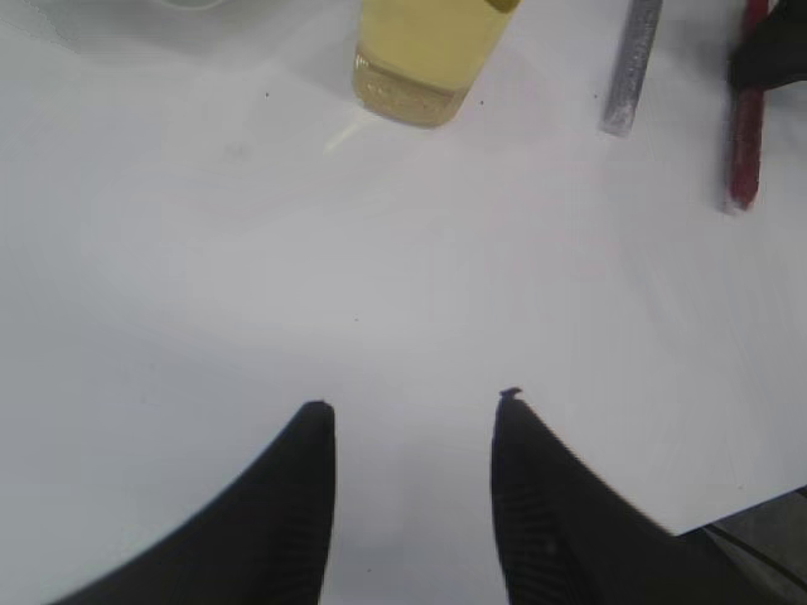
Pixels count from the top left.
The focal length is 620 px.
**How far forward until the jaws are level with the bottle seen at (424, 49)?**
18.2cm

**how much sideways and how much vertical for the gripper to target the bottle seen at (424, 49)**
right by 0.5cm / up by 7.0cm

